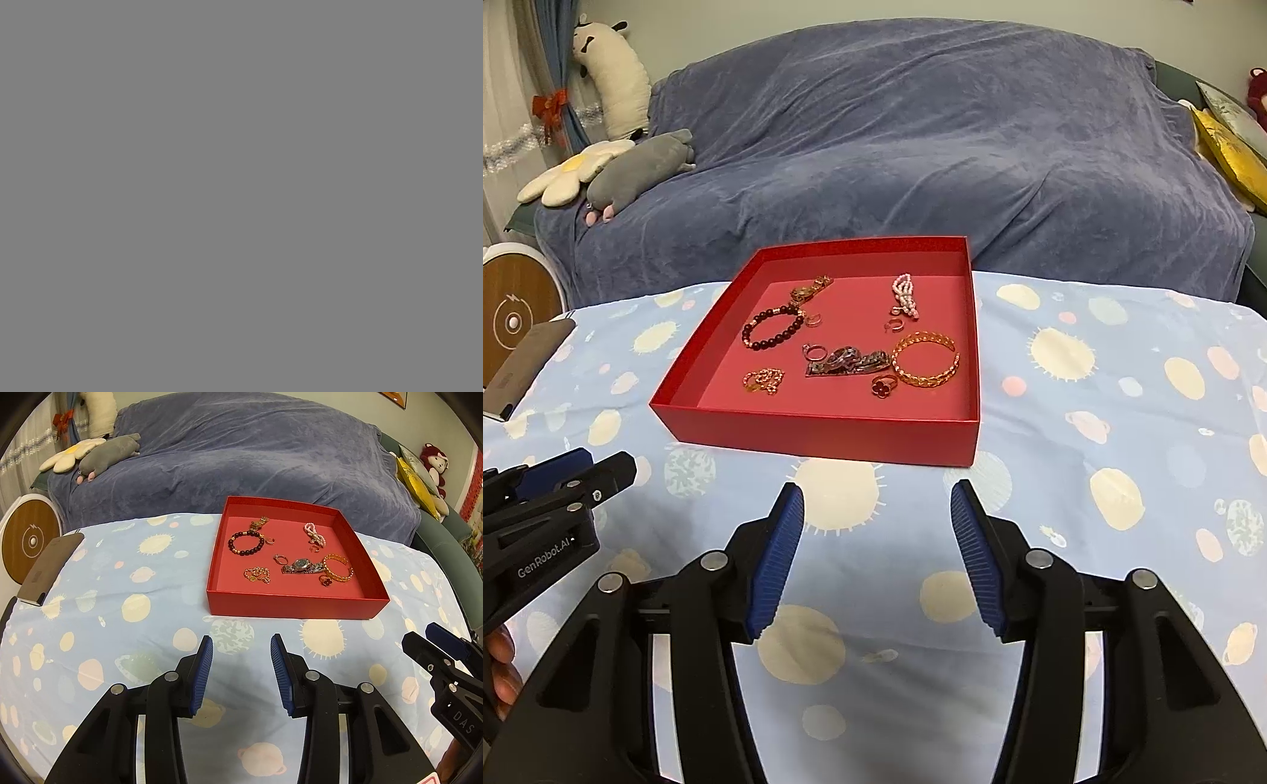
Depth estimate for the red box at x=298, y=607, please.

8.3 inches.

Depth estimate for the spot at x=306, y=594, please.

10.2 inches.

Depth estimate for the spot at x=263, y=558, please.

11.8 inches.

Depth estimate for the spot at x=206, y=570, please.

10.8 inches.

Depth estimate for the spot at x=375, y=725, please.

1.7 inches.

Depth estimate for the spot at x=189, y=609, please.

9.2 inches.

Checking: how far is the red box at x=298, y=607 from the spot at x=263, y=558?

4.7 inches.

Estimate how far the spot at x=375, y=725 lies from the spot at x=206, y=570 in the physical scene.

10.5 inches.

